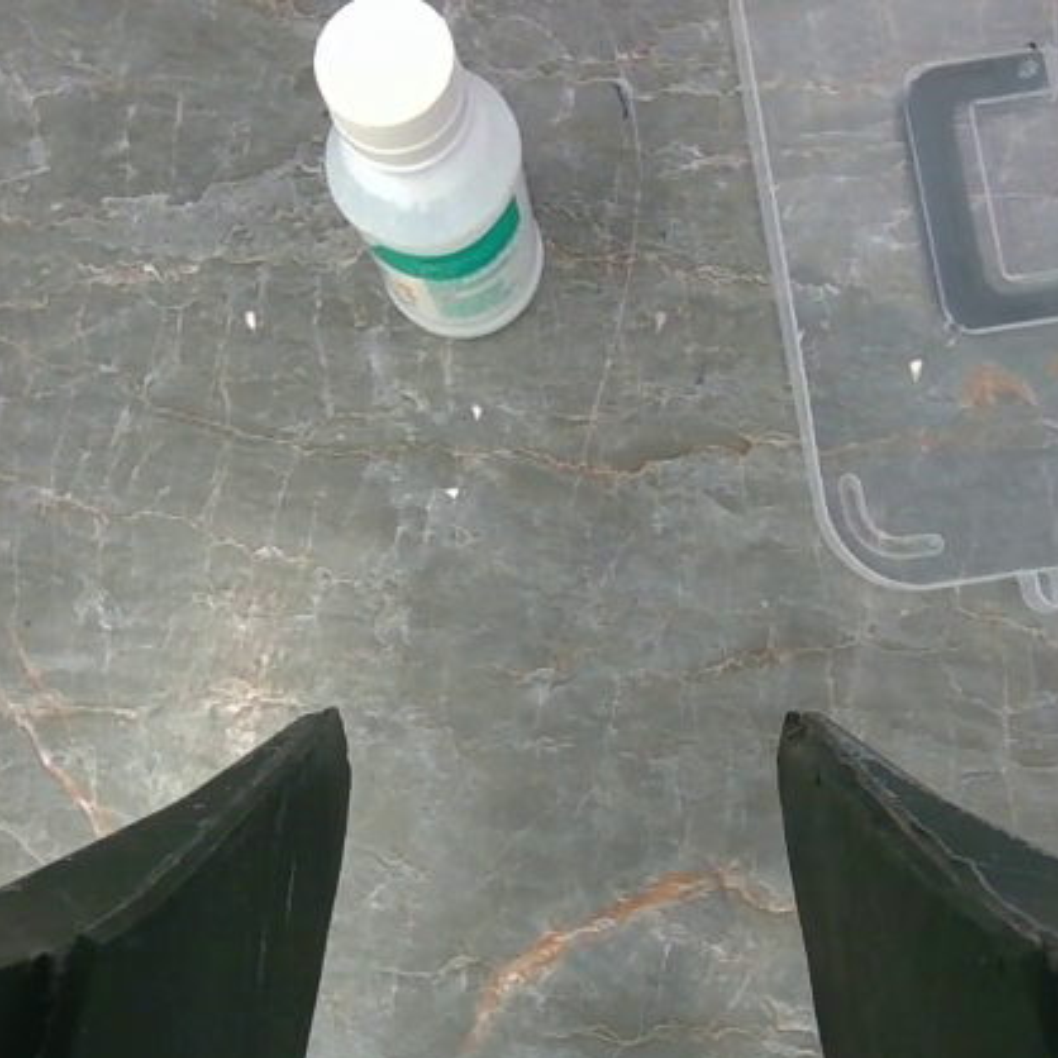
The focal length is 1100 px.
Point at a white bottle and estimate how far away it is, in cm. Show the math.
Location: (423, 158)
Endpoints: (331, 185), (519, 147)
Apparent size = √((519 − 331)² + (185 − 147)²) = 192 px
Physical size ≈ 4.4 cm
Distance = focal length × physical size / apparent size = 1100 × 4.4 / 192 = 25.2 cm
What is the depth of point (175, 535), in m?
0.312
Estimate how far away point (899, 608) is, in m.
0.297
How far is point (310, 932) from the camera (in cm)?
12.7
